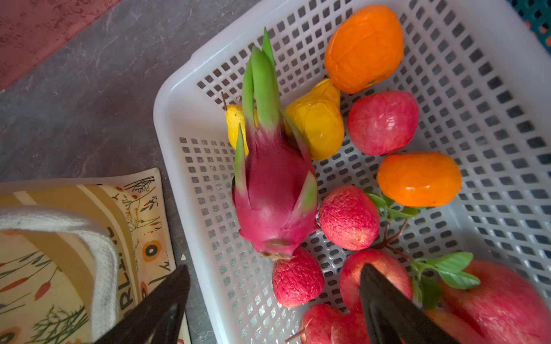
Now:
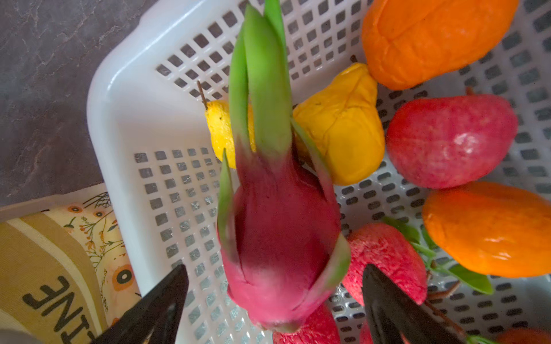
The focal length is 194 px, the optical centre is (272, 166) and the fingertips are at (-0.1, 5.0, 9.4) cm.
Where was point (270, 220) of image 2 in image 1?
[267, 167]
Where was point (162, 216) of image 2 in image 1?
[195, 178]
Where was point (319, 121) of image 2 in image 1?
[298, 112]
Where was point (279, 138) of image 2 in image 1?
[271, 117]
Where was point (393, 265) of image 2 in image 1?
[352, 204]
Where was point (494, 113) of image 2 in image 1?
[399, 99]
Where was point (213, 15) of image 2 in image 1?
[234, 52]
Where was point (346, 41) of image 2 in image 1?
[319, 65]
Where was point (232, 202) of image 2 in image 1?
[244, 160]
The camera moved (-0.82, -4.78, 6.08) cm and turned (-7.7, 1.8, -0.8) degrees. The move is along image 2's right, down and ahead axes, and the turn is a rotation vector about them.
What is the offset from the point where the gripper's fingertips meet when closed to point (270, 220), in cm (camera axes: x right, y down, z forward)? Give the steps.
In image 1: (267, 167)
Lens distortion: small
Without the rotation = (267, 167) rotated by (7.7, -1.8, 0.8) degrees = (261, 141)
Parallax in y = 141 - 220 = -79 px
Pixels from centre = 141 - 166 = -25 px
Depth = (focal length * move down - pixels from centre * move ahead) / parallax = (194 * (-4.78) - (-25) * 6.08) / (-79) = (-927.32 - (-152)) / (-79) = -775.32 / (-79) = 9.8 cm
Right of the camera ~ -0.1 cm
Down from the camera ~ 2.5 cm
Offset = (right, down, depth) - fingertips = (-0.1, 2.5, 9.8) - (-0.1, 5.0, 9.4) = (0.0, -2.5, 0.4) cm
Would the fingertips close on that exact spot? no
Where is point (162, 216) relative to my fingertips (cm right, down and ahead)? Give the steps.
In image 1: (195, 178)
Lens distortion: small
Without the rotation = (195, 178) rotated by (7.7, -1.8, 0.8) degrees = (188, 151)
Parallax in y = 151 - 216 = -65 px
Pixels from centre = 151 - 166 = -15 px
Depth = (focal length * move down - pixels from centre * move ahead) / parallax = (194 * (-4.78) - (-15) * 6.08) / (-65) = (-927.32 - (-91.2)) / (-65) = -836.12 / (-65) = 12.9 cm
Right of the camera ~ -7.3 cm
Down from the camera ~ 3.1 cm
Offset = (right, down, depth) - fingertips = (-7.3, 3.1, 12.9) - (-0.1, 5.0, 9.4) = (-7.2, -1.9, 3.5) cm
Would the fingertips close on that exact spot? no
